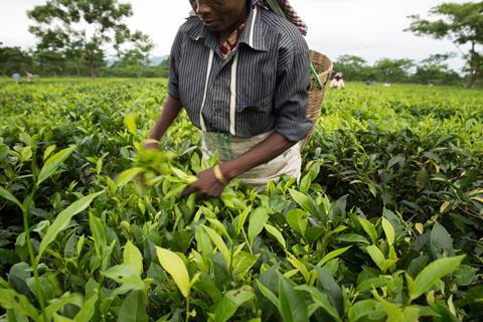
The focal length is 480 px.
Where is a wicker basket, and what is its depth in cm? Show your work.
Pixel: (315, 90)
Endpoints: (304, 147), (322, 54)
Size in pixels = sqrt((322 - 304)**2 + (147 - 54)**2) = 95 px
Actual size ~ 36.8 cm
Distance = focal length * actual size / size in pixels = 480 * 36.8 / 95 = 185.9 cm
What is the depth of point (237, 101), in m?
1.520
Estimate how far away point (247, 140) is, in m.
1.670
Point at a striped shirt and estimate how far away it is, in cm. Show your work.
Pixel: (244, 77)
Endpoints: (171, 64), (307, 90)
Size in pixels = sqrt((307 - 171)**2 + (90 - 64)**2) = 138 px
Actual size ~ 43.5 cm
Distance = focal length * actual size / size in pixels = 480 * 43.5 / 138 = 151.3 cm
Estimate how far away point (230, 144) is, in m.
1.683
